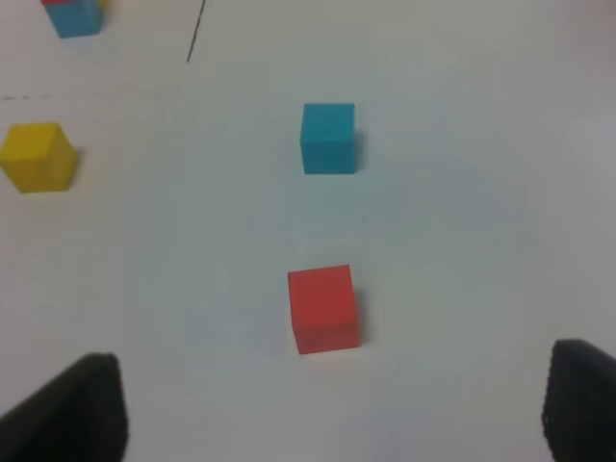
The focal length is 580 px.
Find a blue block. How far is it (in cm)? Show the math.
Location: (328, 125)
Edges: (328, 104), (328, 173)
Span in the image = 173 − 104 = 69 px
Real span ≈ 5.4 cm
Distance from the camera = focal length × real span / span in the image = 580 × 5.4 / 69 = 45.4 cm
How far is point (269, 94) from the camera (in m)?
0.545
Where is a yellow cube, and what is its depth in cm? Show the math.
Location: (37, 154)
Edges: (38, 123), (38, 192)
Span in the image = 192 − 123 = 69 px
Real span ≈ 5.4 cm
Distance from the camera = focal length × real span / span in the image = 580 × 5.4 / 69 = 45.4 cm
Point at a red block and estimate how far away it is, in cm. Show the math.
Location: (323, 310)
Edges: (318, 268), (329, 350)
Span in the image = √((329 − 318)² + (350 − 268)²) = 83 px
Real span ≈ 5.4 cm
Distance from the camera = focal length × real span / span in the image = 580 × 5.4 / 83 = 37.7 cm
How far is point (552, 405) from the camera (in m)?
0.117
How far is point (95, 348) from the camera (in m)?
0.393
